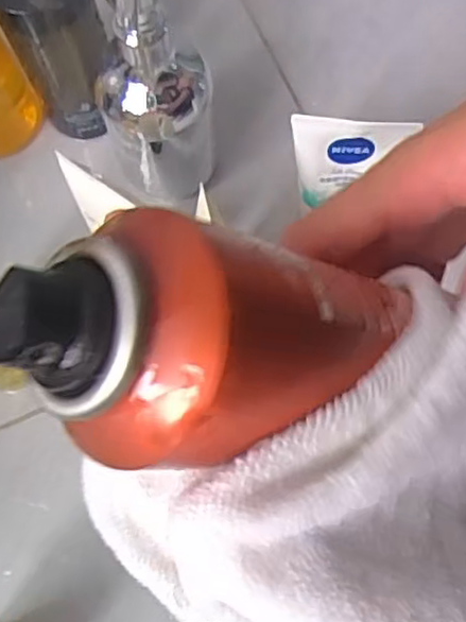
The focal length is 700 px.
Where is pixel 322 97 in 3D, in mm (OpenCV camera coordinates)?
(72, -171, 560)

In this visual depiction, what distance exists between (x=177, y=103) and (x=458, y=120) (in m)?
0.252

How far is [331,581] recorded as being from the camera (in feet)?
0.433

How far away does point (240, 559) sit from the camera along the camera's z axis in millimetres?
124

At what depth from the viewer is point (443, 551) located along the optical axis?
158 mm

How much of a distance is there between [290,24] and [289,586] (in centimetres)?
52.5

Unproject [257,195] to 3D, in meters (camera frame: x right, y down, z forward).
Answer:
(0.020, -0.089, 0.544)

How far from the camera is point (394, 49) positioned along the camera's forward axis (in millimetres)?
570

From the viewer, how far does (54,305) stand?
114 mm

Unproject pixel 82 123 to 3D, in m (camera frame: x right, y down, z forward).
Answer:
(-0.110, -0.137, 0.520)

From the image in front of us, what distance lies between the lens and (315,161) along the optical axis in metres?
0.435

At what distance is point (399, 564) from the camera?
14.7cm

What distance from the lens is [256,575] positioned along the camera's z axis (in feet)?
0.413

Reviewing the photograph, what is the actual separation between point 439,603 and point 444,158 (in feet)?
0.401

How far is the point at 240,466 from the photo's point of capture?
0.126 meters

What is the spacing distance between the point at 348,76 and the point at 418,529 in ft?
1.558
